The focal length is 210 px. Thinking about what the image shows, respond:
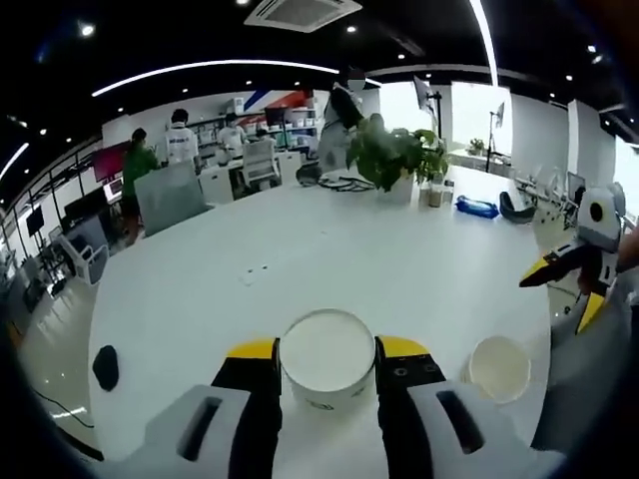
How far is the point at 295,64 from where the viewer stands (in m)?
3.188

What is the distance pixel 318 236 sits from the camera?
572 millimetres

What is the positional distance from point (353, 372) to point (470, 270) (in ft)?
1.392

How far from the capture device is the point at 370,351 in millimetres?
94

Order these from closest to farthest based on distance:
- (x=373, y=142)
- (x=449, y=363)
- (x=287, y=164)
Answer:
(x=449, y=363) < (x=373, y=142) < (x=287, y=164)

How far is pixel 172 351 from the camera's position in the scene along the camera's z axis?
0.251 m

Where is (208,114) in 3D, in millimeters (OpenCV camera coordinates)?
(-2751, -2963, 3777)

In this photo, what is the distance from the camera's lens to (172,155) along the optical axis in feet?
4.911

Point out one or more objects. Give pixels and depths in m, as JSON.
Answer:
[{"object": "paper cup", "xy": [326, 357], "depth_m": 0.097}]

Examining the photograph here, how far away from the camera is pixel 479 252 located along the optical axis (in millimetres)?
434

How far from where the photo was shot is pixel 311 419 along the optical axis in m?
0.180

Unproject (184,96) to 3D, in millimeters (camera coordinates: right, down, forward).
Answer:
(-3198, -3266, 3157)

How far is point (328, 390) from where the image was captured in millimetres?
82

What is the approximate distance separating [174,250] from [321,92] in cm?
647.5

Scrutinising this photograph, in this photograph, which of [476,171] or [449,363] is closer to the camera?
[449,363]

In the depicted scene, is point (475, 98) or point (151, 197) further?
point (475, 98)

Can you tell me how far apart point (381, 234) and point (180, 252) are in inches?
23.87

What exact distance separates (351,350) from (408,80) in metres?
6.492
